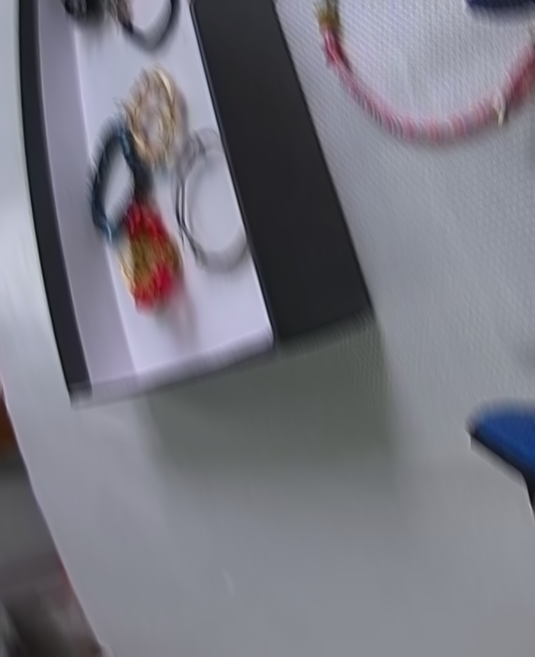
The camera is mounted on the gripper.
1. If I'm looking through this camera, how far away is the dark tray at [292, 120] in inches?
6 in
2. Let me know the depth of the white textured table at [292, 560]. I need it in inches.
9 in
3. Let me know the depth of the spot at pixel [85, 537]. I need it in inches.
17 in
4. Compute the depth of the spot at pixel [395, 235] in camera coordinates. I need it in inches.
6 in
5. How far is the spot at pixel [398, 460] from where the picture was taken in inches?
7 in
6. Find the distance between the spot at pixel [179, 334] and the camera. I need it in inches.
10 in
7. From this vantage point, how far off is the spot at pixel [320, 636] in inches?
9 in
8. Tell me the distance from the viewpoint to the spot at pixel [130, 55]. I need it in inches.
10 in
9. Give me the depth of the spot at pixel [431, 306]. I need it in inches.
6 in
